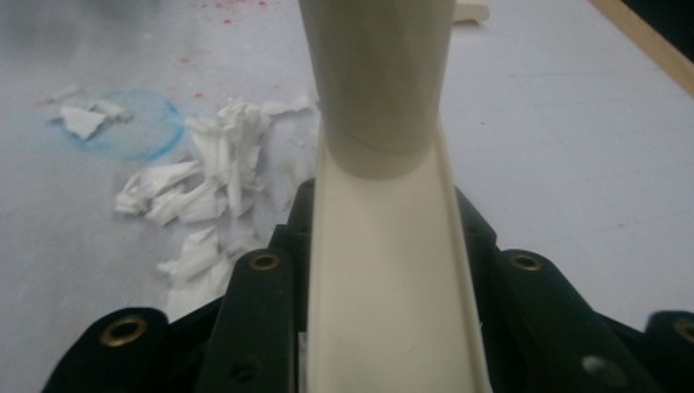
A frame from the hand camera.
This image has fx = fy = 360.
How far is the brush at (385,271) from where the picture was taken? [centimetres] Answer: 7.4 cm.
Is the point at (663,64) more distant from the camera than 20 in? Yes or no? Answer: No.
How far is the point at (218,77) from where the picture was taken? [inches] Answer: 7.7 in.
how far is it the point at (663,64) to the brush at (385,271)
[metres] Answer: 0.392 m.
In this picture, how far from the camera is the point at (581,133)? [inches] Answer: 9.0 in.
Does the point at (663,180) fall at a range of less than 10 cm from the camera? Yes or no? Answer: No.
